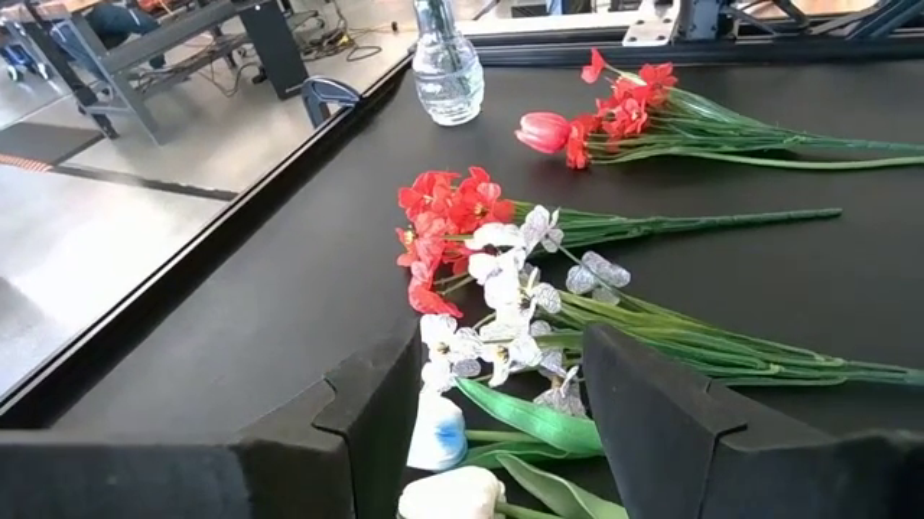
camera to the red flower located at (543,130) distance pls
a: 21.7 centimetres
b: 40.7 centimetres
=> b
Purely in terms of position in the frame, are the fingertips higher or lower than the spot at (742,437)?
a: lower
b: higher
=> b
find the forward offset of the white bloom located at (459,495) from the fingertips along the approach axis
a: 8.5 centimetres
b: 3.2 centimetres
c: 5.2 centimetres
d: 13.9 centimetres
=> c
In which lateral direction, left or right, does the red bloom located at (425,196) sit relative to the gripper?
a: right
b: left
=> b
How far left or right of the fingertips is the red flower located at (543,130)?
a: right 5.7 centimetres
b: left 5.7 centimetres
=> a
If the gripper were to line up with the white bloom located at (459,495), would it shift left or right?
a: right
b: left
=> b
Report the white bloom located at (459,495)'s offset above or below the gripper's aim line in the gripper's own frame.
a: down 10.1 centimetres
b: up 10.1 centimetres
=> a
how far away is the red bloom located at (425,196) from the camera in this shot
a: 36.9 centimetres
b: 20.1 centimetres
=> a
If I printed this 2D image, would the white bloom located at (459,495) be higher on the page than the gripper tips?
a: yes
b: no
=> b
